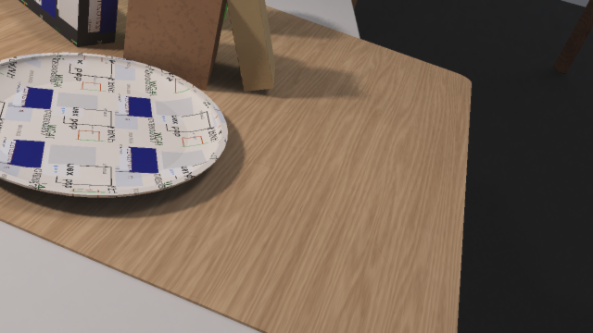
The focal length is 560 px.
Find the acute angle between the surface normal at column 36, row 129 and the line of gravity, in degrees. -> 0
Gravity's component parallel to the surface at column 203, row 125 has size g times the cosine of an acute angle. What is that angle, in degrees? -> 69
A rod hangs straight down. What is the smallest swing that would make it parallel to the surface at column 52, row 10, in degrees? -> 0
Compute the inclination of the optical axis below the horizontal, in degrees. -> 32
